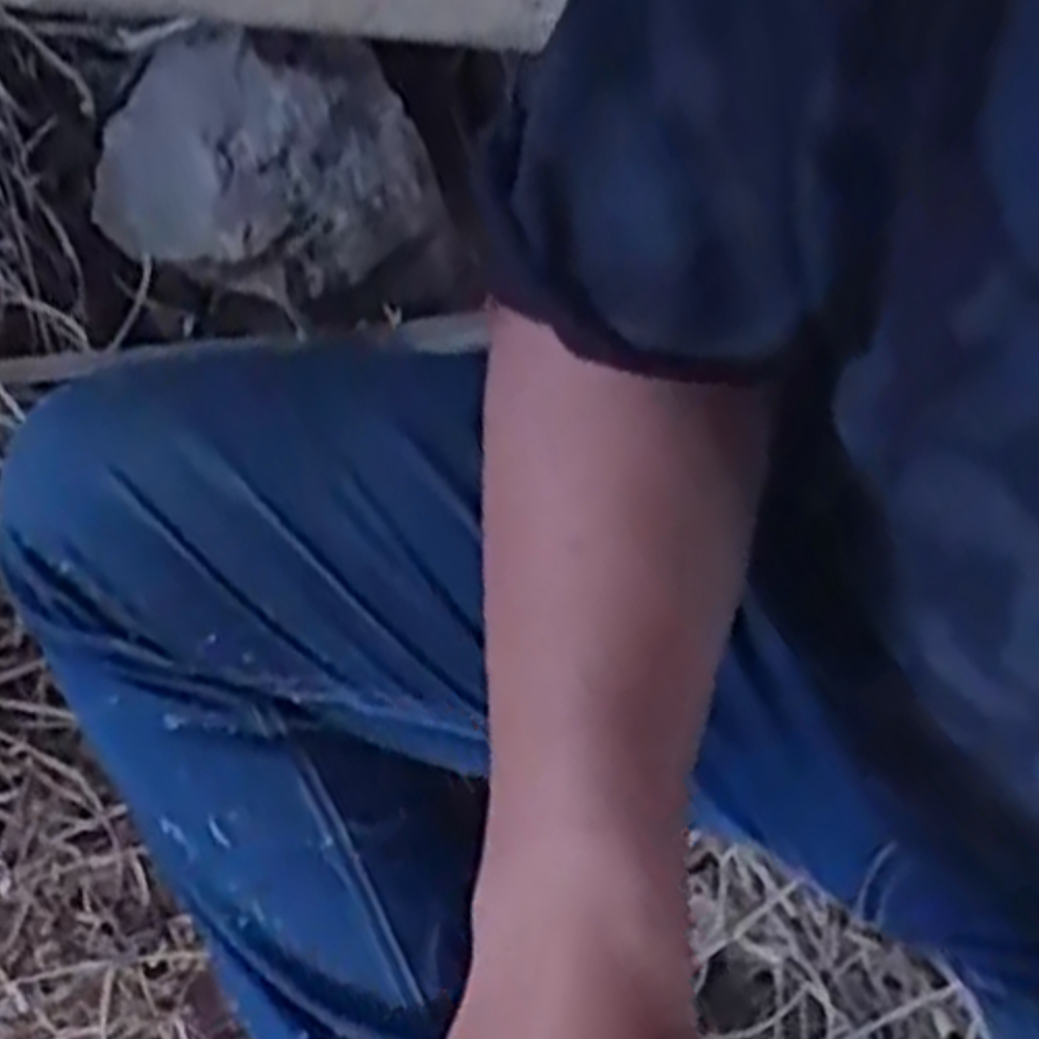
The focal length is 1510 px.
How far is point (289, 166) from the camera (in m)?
0.756
